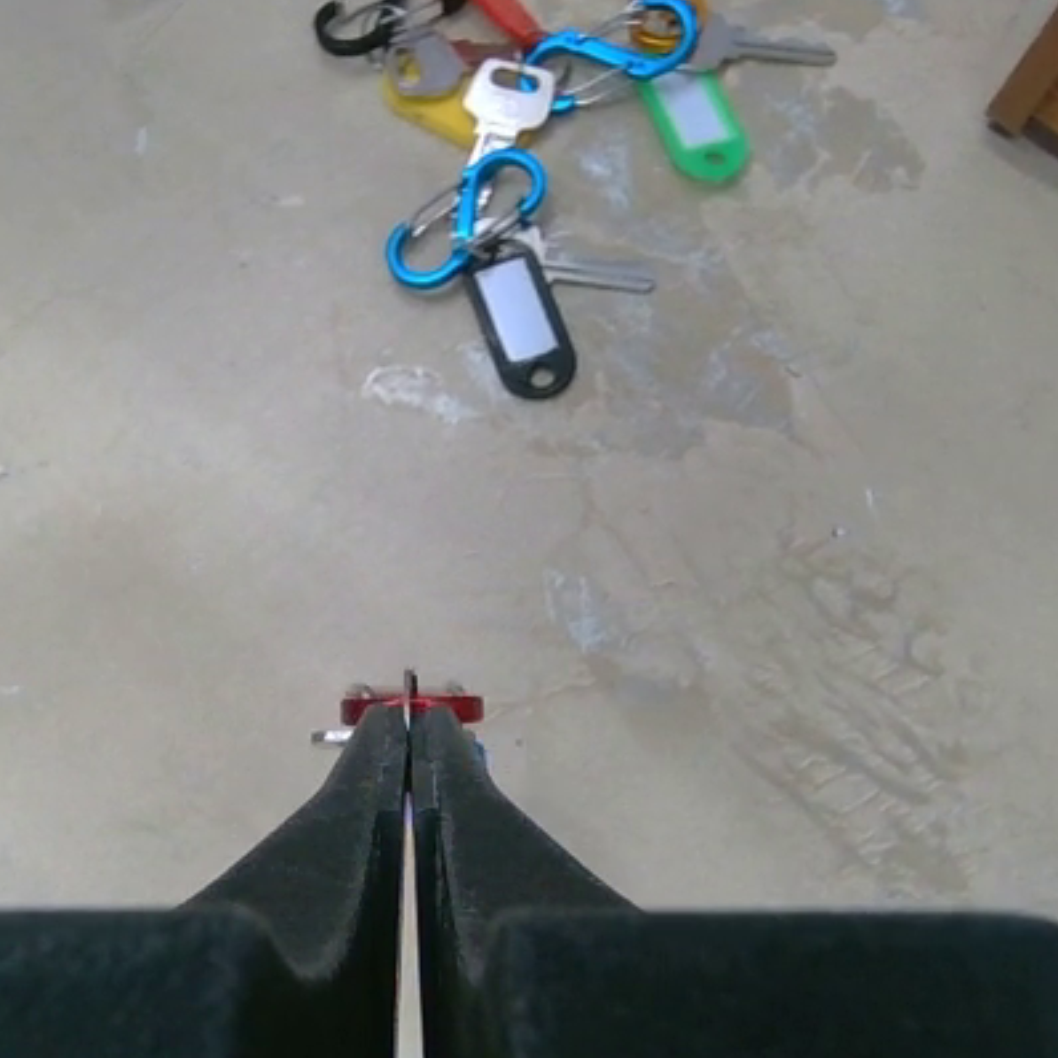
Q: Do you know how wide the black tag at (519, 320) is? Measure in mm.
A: About 21 mm
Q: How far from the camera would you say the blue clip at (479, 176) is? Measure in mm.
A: About 296 mm
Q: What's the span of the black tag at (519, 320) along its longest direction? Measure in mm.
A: About 45 mm
